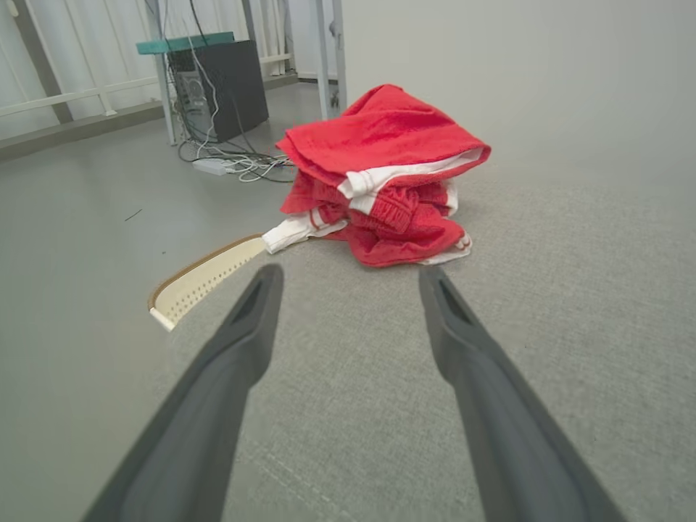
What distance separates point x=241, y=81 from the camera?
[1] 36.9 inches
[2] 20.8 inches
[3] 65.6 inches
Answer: [3]
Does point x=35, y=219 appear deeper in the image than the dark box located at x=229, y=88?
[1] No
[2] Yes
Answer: [1]
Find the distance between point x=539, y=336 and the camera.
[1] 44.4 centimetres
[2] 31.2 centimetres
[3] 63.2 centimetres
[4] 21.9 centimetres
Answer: [4]
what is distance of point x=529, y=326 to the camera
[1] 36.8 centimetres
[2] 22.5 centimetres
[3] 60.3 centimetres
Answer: [2]
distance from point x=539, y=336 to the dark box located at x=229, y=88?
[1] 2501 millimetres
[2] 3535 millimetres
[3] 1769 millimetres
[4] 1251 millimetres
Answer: [3]
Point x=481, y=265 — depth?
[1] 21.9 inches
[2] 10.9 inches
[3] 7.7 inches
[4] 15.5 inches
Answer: [2]
